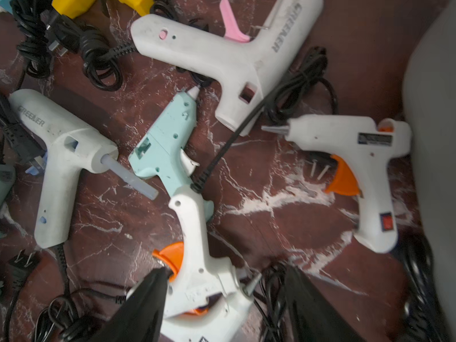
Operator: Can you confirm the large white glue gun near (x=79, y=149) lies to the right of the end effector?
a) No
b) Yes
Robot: a)
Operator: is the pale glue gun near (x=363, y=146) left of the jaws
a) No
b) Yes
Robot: a)
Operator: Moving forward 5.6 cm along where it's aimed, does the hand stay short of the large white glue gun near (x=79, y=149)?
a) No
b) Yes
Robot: b)
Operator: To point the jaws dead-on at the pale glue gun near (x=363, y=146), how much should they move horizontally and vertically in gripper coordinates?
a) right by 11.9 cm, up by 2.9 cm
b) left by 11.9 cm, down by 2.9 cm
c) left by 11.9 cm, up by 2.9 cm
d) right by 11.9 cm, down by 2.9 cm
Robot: a)
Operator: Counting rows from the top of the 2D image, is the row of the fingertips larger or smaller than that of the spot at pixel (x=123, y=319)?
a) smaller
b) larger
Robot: a)
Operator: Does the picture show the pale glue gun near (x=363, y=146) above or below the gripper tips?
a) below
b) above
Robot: b)
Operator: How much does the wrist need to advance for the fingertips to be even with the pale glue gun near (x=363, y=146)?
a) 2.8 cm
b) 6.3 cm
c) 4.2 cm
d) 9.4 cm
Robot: d)
